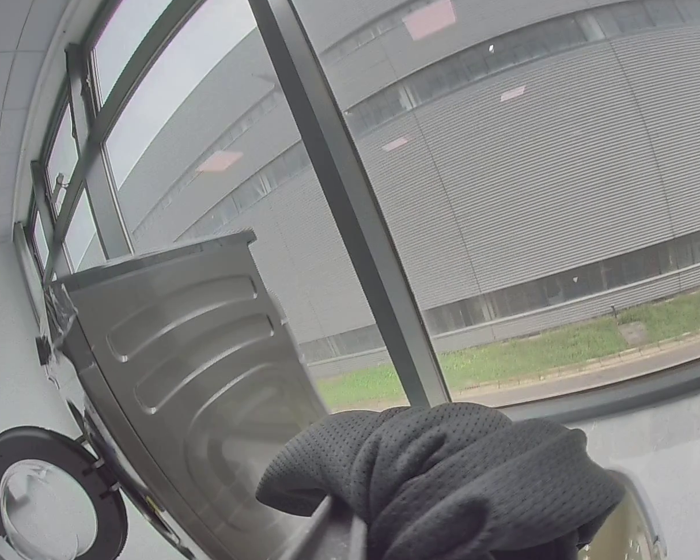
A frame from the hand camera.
camera distance: point column 183, row 311 less than point column 411, row 296?
yes

Find the distance between point column 463, row 59 and the camera. Tell me briefly.
About 65.7 centimetres from the camera.

Please give distance of point column 463, row 59 from point column 272, row 89. Tell me briefly.
Close to 62.2 centimetres.

Quick one: depth of point column 272, row 89? Answer in a sentence.
It's roughly 92.9 centimetres from the lens.

